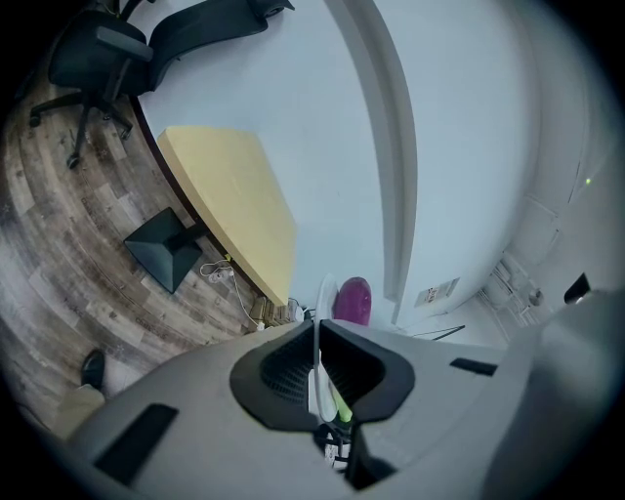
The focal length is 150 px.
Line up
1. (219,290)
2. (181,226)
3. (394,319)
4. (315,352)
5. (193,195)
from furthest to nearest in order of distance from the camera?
(394,319), (219,290), (181,226), (193,195), (315,352)

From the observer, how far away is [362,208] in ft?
3.007

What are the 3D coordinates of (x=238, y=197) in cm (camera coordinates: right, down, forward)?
(-21.6, -15.0, 38.8)

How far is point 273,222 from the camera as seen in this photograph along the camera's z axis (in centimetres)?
60.9

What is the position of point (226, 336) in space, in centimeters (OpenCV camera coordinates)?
(-65.9, 65.9, 92.4)

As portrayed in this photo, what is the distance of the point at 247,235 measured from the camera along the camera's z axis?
392mm

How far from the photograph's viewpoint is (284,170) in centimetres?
75.4

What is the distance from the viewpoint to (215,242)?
103.8 cm

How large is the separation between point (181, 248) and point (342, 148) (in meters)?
1.106

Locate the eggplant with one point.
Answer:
(352, 300)

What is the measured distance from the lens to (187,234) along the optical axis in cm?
61.7

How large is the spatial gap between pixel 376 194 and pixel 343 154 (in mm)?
326

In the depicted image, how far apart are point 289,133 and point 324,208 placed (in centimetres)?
47.4

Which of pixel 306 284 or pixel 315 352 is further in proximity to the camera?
pixel 306 284

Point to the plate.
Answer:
(322, 302)

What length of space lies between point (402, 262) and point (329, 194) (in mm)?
865

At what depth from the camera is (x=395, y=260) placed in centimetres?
122.2

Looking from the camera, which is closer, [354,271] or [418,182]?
[418,182]

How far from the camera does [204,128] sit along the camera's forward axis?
264 millimetres
